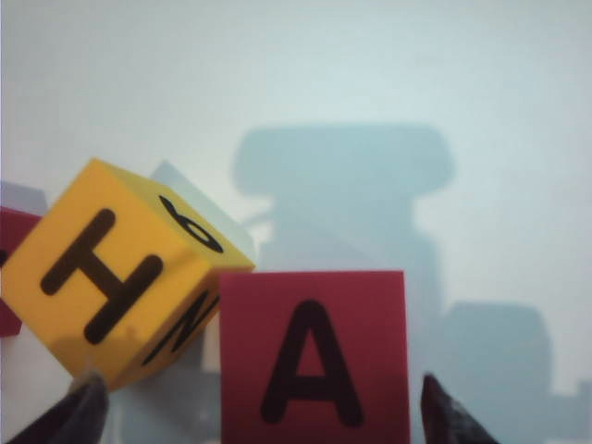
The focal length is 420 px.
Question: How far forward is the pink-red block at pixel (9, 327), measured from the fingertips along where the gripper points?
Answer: 6.1 cm more.

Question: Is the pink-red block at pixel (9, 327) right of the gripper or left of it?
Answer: Looks like left.

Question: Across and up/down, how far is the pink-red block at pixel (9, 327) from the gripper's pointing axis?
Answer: Go 11.3 cm to the left and 4.8 cm down.

